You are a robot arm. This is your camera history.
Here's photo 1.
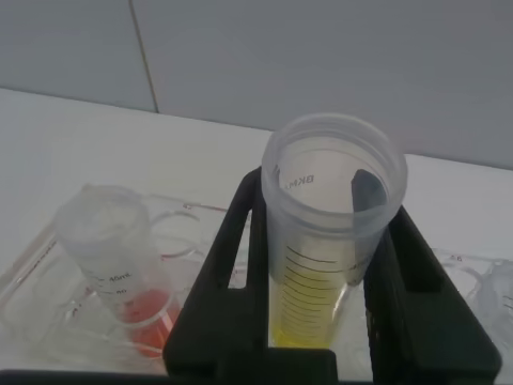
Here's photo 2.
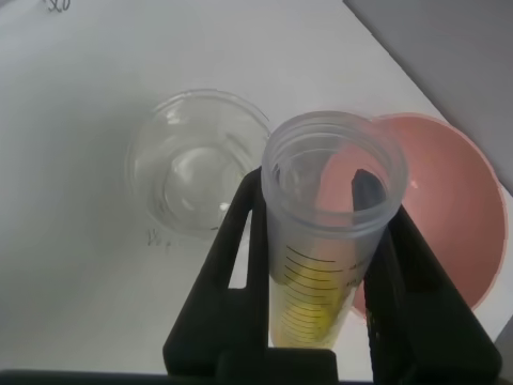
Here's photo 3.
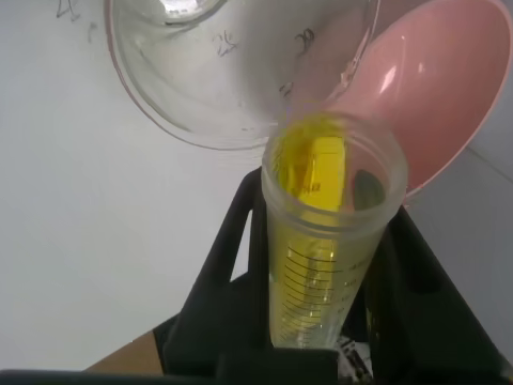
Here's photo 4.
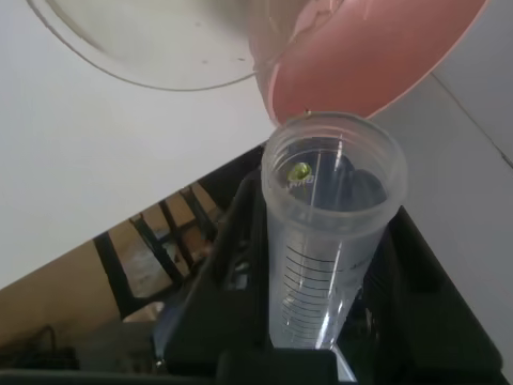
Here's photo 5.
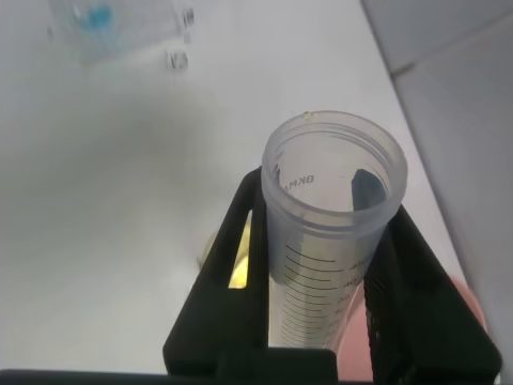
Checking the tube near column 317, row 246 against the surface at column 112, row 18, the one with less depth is the tube near column 317, row 246.
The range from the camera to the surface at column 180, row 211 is 290 millimeters.
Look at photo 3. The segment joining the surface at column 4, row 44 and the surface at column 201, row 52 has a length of 91 millimeters.
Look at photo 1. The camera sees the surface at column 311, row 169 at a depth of 119 millimeters.
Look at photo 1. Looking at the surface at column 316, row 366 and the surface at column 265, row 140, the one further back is the surface at column 265, row 140.
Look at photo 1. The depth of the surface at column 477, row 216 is 280 millimeters.
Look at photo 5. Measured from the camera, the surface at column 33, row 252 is 264 millimeters away.
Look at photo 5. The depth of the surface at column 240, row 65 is 304 millimeters.
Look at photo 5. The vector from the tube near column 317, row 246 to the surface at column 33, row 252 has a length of 250 millimeters.
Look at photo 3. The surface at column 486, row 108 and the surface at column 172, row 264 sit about 284 millimeters from each other.
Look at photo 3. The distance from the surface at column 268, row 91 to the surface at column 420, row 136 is 127 millimeters.
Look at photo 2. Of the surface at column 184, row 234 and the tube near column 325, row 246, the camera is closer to the tube near column 325, row 246.
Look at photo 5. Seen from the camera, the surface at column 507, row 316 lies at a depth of 336 millimeters.
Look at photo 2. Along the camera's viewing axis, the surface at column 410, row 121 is 239 millimeters out.
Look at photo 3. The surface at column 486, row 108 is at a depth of 230 millimeters.
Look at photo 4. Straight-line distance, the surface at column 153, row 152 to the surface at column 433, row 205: 374 millimeters.
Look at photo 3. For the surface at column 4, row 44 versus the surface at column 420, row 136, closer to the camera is the surface at column 4, row 44.
